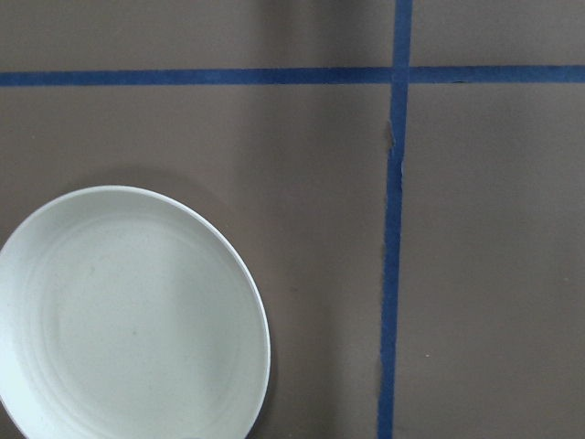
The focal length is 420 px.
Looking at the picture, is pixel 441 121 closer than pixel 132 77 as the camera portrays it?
Yes

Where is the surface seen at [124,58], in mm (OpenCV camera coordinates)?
(-116, -110, 291)

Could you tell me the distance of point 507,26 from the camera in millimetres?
252

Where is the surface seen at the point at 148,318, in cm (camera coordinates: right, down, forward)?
(-10.4, 7.2, 30.2)

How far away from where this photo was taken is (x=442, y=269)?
270mm

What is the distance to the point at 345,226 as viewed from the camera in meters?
0.277

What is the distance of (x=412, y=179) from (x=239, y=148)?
115 mm

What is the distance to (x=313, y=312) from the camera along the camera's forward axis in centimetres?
28.6

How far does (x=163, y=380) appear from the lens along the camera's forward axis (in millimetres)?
303

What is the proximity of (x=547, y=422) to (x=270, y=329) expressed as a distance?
187 mm

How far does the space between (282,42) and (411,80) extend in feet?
0.282

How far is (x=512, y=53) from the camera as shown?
253mm

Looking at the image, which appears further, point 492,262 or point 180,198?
point 180,198

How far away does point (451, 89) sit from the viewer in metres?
0.260

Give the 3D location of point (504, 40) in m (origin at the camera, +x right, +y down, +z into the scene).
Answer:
(0.126, -0.107, 0.253)

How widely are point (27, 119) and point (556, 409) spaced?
41.0cm

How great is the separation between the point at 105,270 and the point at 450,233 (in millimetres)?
239

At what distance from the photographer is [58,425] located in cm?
31.1

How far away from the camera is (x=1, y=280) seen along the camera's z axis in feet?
0.988

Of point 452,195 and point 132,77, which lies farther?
point 132,77

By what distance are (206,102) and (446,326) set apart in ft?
0.708
